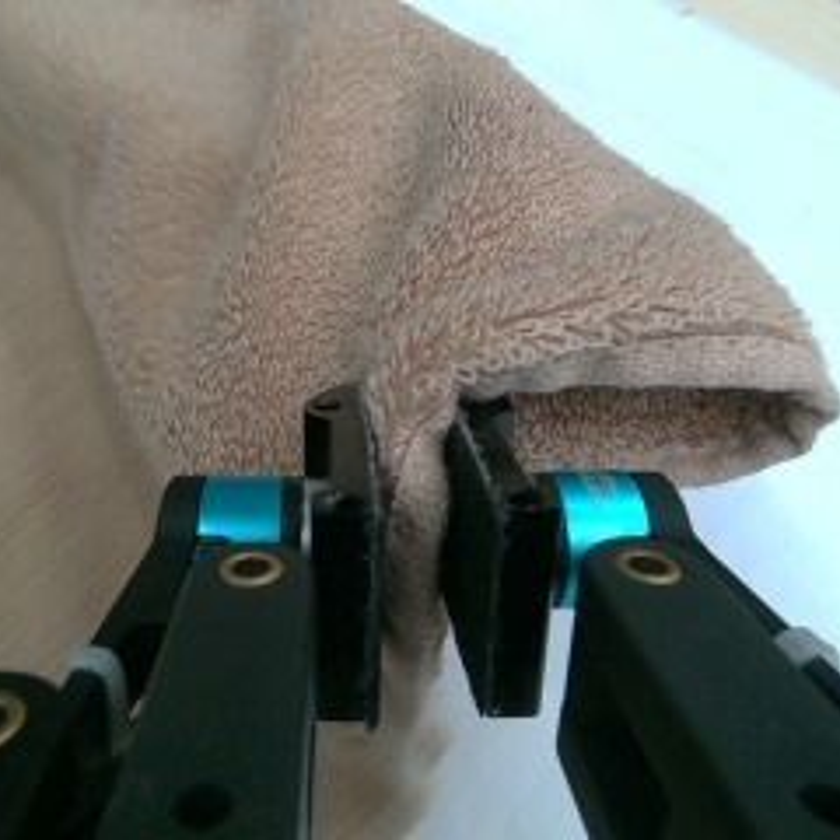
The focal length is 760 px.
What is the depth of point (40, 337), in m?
0.214
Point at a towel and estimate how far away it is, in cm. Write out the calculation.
Location: (351, 218)
Endpoints: (112, 373), (553, 108)
Apparent size = √((553 - 112)² + (373 - 108)²) = 514 px
Physical size ≈ 10.2 cm
Depth = focal length × physical size / apparent size = 760 × 10.2 / 514 = 15.1 cm
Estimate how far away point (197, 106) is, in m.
0.186
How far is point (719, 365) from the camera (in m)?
0.095
